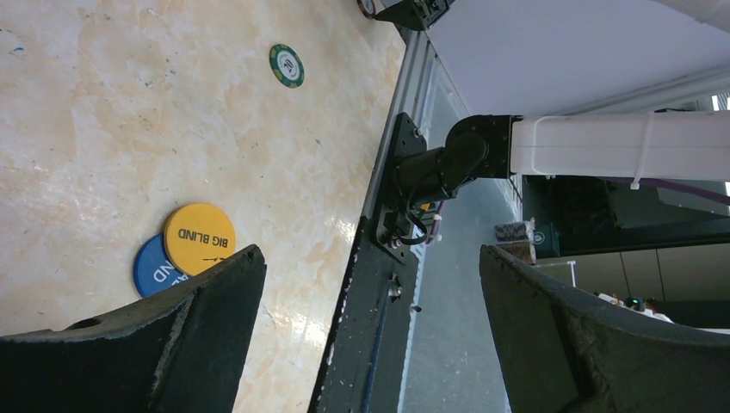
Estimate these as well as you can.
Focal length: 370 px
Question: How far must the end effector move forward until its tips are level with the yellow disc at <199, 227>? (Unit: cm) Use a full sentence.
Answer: Projected onto the approach axis, the distance from the fingertips to the yellow disc at <199, 227> comes to 6.1 cm.

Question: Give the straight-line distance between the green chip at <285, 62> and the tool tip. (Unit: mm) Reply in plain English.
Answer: Straight-line range from the fingertips to the green chip at <285, 62>: 252 mm.

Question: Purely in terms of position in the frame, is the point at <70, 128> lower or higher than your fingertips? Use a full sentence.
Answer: The point at <70, 128> is higher in the frame.

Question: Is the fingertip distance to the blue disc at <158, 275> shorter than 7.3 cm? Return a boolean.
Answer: false

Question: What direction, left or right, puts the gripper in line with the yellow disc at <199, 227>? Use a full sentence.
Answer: Compared with the jaws, the yellow disc at <199, 227> is off to the left.

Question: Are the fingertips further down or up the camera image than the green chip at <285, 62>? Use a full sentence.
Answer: In the camera image, the fingertips appear further down.

